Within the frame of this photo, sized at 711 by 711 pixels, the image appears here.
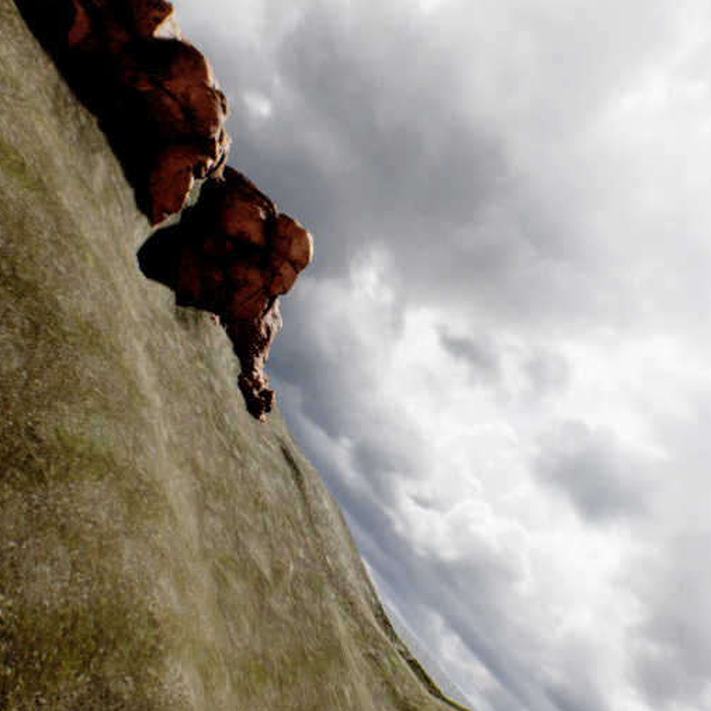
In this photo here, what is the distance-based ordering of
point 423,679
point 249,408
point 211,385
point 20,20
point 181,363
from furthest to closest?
point 423,679 > point 249,408 > point 211,385 > point 181,363 > point 20,20

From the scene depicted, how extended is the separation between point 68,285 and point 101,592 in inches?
276

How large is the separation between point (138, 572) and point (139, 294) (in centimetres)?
1100

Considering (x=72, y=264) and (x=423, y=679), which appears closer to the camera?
(x=72, y=264)

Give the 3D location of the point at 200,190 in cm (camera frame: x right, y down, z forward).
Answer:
(-875, -931, 2532)

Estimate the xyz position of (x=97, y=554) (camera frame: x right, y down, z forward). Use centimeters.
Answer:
(-488, 373, 875)

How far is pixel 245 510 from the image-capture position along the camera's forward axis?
63.7ft

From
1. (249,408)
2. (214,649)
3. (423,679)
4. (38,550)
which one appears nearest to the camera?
(38,550)

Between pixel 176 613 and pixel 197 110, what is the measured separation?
18.6m

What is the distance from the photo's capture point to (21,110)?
477 inches

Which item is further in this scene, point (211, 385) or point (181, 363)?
point (211, 385)

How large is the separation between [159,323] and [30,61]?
9134 mm

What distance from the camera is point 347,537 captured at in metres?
66.3

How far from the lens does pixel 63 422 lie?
9.43 meters

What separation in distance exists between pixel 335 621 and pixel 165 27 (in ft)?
90.9

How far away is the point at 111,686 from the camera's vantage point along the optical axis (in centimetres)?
785

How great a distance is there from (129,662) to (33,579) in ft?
8.03

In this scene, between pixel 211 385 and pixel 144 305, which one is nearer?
pixel 144 305

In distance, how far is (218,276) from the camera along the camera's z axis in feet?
85.7

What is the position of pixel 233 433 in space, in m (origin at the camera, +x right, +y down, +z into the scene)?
(-5.88, 3.70, 21.93)

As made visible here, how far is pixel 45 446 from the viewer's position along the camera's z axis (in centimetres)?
878

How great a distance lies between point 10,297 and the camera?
9403 millimetres

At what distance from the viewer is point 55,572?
308 inches
